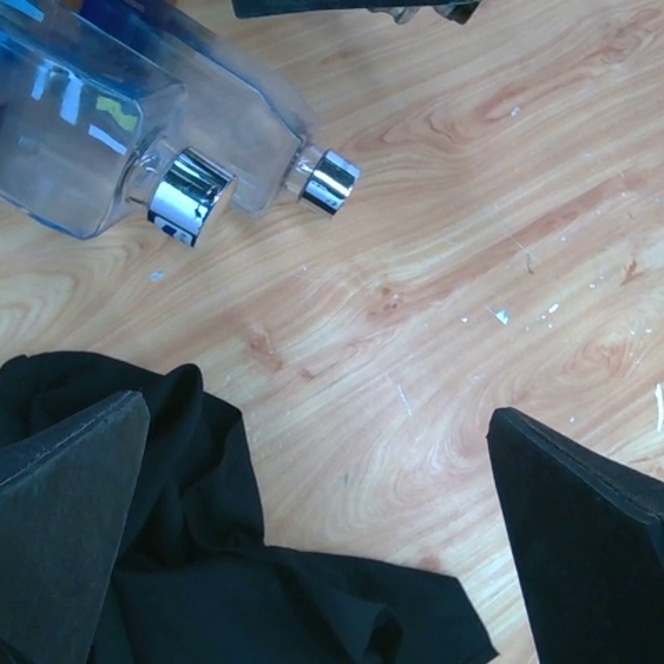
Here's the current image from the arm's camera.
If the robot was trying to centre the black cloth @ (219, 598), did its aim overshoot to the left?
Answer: no
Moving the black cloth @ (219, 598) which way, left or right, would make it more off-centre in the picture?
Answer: left
